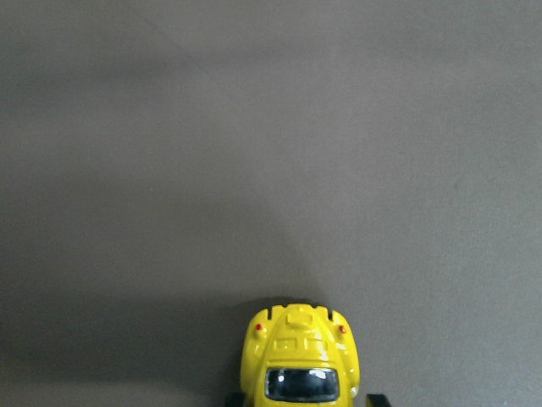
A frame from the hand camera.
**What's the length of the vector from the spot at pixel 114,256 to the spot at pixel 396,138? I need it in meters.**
0.132 metres

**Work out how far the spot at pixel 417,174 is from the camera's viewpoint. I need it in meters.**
0.166 metres

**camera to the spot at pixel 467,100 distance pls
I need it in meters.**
0.165 metres

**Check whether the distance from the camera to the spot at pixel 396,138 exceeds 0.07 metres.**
yep

